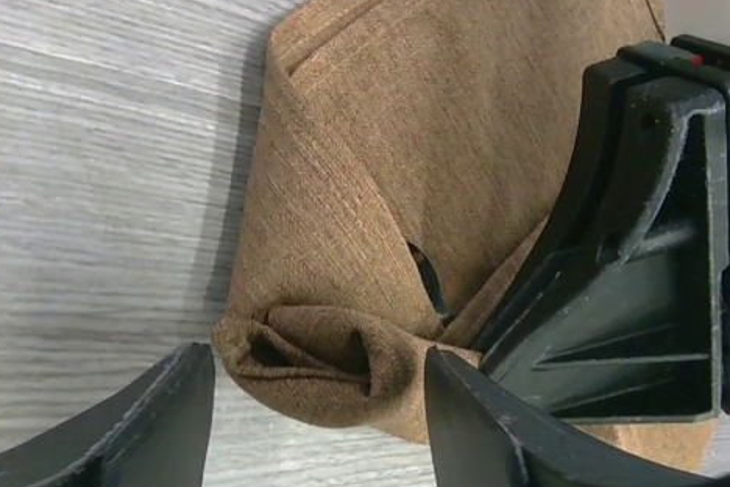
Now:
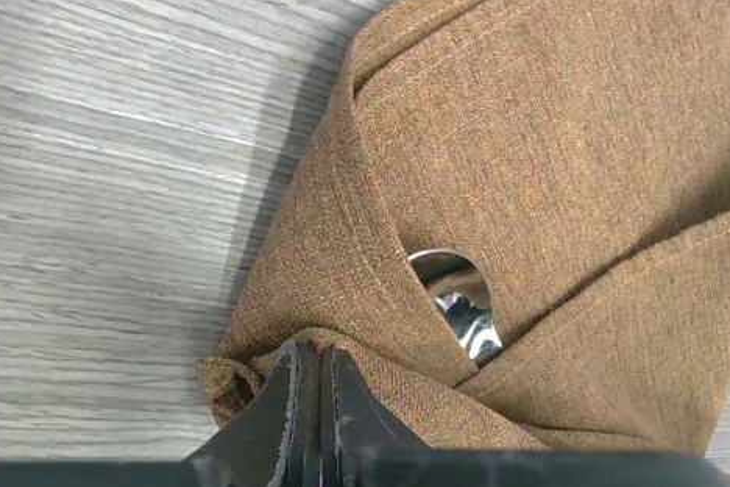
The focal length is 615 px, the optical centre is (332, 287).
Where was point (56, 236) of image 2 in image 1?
[9, 170]
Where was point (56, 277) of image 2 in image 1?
[12, 209]
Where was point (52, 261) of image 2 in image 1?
[6, 194]
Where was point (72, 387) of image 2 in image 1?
[35, 318]
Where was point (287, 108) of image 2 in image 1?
[218, 53]
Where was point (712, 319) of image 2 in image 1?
hidden
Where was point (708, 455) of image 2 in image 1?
hidden
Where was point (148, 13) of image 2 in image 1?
out of view
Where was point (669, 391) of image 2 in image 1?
hidden
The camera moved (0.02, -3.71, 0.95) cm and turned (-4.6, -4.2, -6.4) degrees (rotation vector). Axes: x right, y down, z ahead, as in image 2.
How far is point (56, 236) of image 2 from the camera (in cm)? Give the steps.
In image 1: (9, 170)
Lens distortion: small
Without the rotation = (9, 170) rotated by (4.6, 4.2, 6.4) degrees = (76, 90)
Shift in y = 90 - 236 = -146 px
Pixels from centre = 90 - 287 = -197 px
Depth = (focal length * move down - pixels from centre * move ahead) / shift = (615 * (-3.71) - (-197) * 0.95) / (-146) = (-2281.65 - (-187.15)) / (-146) = -2094.5 / (-146) = 14.3 cm
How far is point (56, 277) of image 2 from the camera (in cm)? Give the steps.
In image 1: (12, 209)
Lens distortion: small
Without the rotation = (12, 209) rotated by (4.6, 4.2, 6.4) degrees = (76, 130)
Shift in y = 130 - 277 = -147 px
Pixels from centre = 130 - 287 = -157 px
Depth = (focal length * move down - pixels from centre * move ahead) / shift = (615 * (-3.71) - (-157) * 0.95) / (-147) = (-2281.65 - (-149.15)) / (-147) = -2132.5 / (-147) = 14.5 cm
